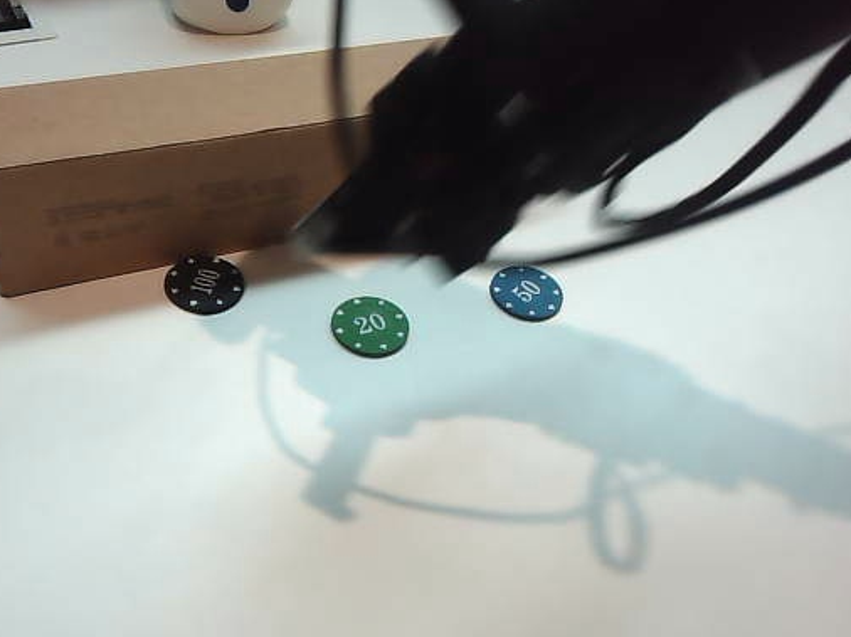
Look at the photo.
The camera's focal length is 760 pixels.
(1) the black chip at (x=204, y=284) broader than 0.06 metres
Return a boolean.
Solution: False
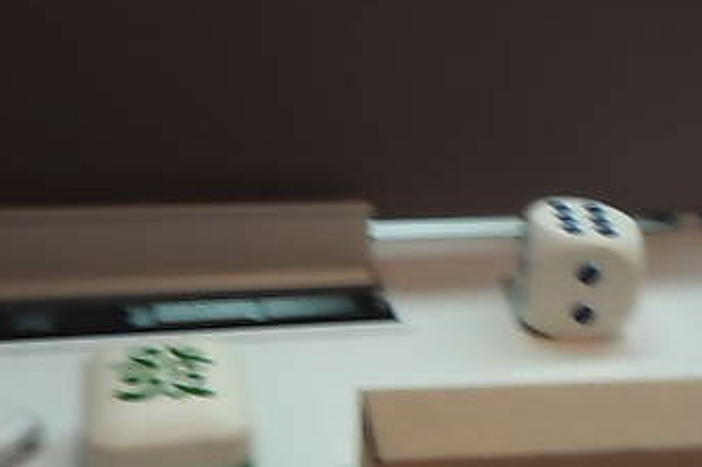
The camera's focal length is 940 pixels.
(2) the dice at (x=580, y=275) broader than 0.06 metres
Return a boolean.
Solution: True
